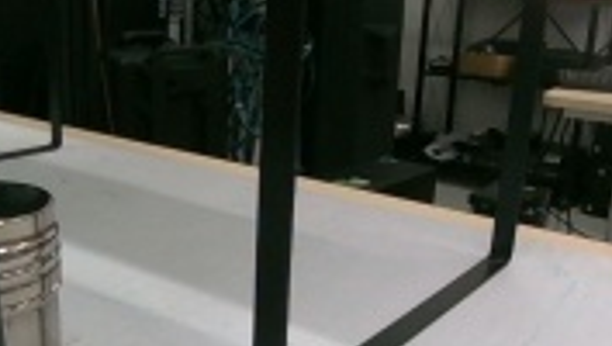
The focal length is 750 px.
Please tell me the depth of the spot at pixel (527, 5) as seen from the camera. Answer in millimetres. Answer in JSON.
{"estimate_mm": 358}
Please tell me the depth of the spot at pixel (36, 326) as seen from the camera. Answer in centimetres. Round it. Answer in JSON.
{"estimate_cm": 18}
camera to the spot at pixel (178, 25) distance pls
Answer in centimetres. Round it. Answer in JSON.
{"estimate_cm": 274}
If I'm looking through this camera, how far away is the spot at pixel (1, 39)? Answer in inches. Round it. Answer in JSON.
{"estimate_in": 84}
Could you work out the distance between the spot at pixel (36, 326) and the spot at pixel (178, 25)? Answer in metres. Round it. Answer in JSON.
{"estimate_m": 2.64}
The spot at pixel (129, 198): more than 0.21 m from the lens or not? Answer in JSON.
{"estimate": true}
